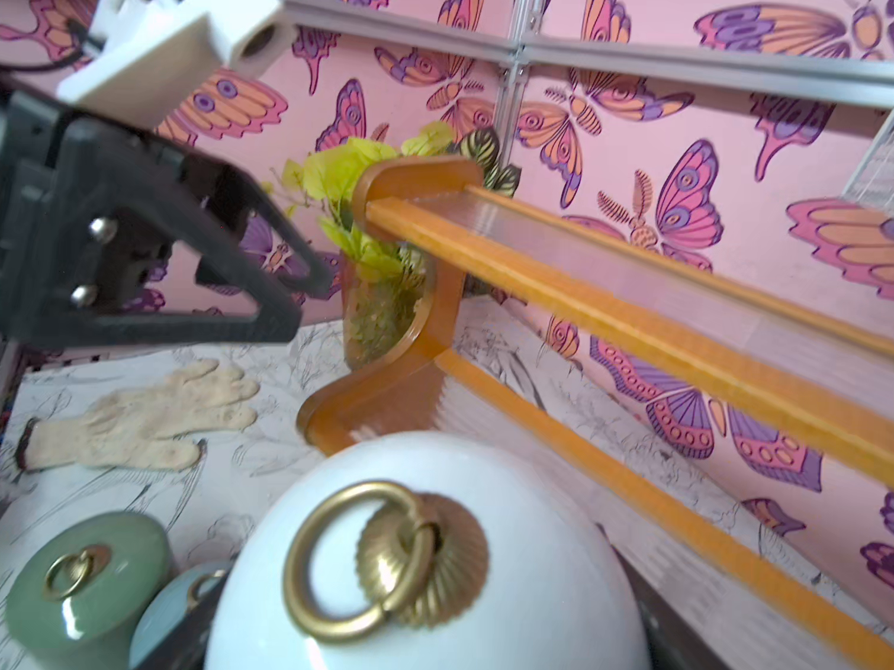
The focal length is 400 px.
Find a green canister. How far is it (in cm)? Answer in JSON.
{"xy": [84, 588], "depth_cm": 23.2}
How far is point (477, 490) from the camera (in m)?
0.072
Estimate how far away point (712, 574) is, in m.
0.231
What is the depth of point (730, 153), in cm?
45.3
